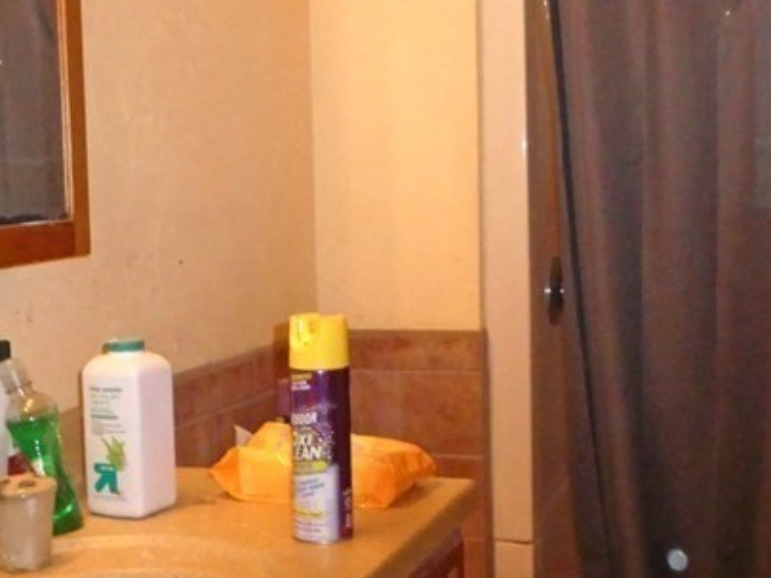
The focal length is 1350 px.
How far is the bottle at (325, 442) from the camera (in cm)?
149.9
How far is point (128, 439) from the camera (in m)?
1.611
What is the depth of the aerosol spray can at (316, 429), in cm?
149.9
